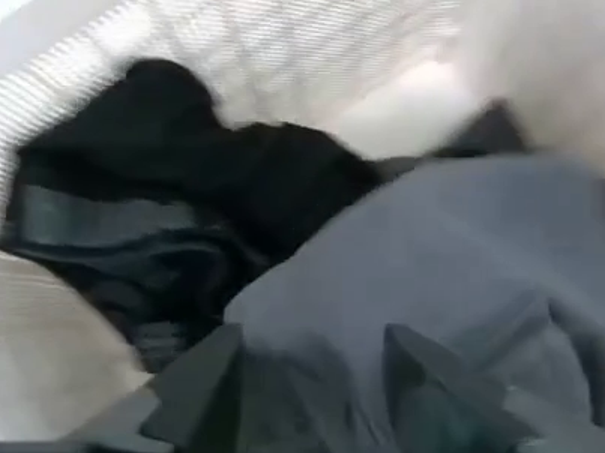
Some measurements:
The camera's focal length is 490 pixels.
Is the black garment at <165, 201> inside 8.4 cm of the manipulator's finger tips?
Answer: no
